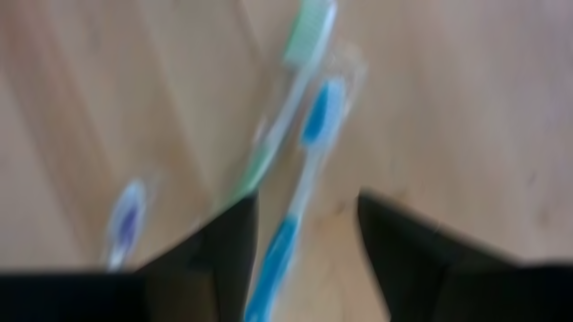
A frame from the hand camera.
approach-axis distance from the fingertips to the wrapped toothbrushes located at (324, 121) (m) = 0.029
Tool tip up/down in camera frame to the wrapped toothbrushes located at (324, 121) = up
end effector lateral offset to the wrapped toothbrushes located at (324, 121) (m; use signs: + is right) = 0.007
